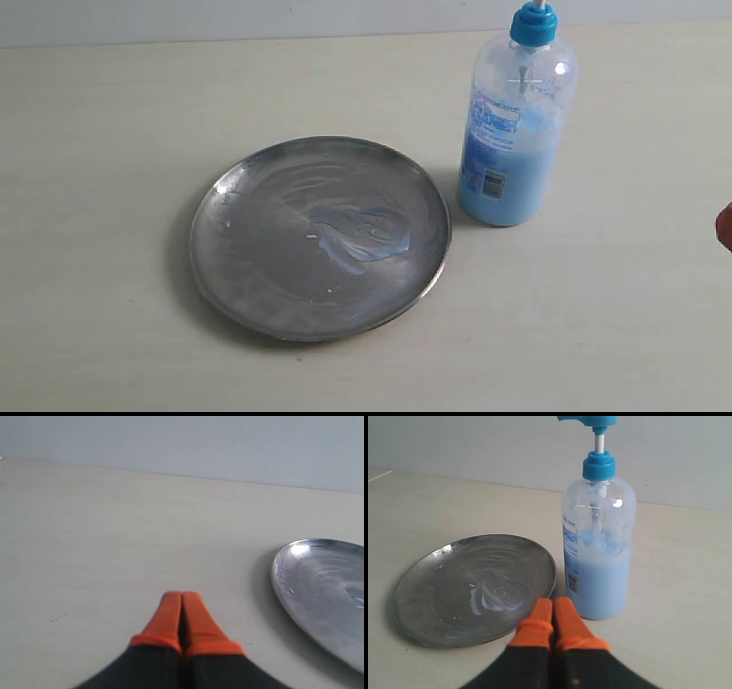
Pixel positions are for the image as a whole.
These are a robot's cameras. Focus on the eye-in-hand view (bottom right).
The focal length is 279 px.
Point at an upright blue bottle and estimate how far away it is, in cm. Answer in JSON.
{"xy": [598, 546], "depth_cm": 32.2}
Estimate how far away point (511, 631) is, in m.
0.381
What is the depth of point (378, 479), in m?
0.949
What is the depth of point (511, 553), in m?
0.533
